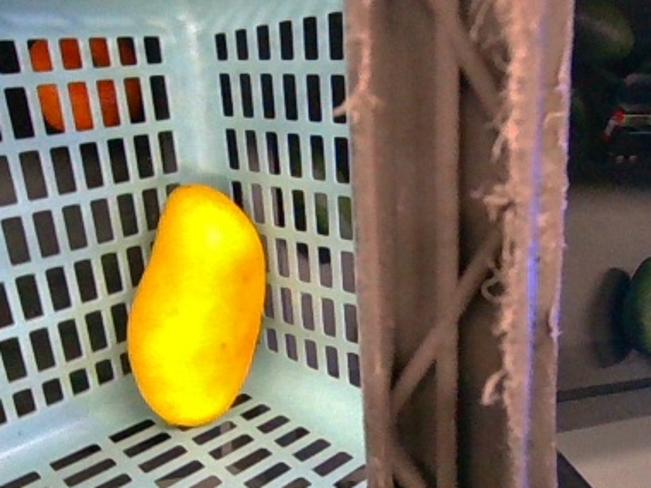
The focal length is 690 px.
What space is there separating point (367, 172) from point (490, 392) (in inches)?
0.98

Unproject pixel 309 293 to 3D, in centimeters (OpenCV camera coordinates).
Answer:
(-0.7, 2.3, 31.6)

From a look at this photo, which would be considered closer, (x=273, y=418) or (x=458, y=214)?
(x=458, y=214)

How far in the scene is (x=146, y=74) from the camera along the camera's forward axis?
323mm

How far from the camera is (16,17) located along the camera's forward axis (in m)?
0.284

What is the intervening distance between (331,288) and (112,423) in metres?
0.129

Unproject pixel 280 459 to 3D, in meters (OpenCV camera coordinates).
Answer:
(-0.020, 0.096, 0.299)

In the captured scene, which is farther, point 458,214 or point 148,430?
point 148,430

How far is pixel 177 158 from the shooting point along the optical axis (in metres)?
0.338

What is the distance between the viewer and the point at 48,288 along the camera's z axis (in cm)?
31.2

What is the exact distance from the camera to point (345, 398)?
1.052ft

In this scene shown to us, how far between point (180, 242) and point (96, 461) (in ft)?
0.348

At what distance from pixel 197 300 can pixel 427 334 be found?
0.247m

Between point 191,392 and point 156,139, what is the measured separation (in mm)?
119

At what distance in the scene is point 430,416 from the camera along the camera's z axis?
0.069 meters

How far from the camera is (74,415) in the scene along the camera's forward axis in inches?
12.93

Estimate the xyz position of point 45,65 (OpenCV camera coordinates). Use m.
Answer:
(-0.114, -0.072, 0.296)

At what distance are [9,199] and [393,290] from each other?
0.267 meters

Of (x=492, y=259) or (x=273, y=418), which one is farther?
(x=273, y=418)

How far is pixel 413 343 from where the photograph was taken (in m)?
0.068

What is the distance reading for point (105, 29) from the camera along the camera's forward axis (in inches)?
12.06
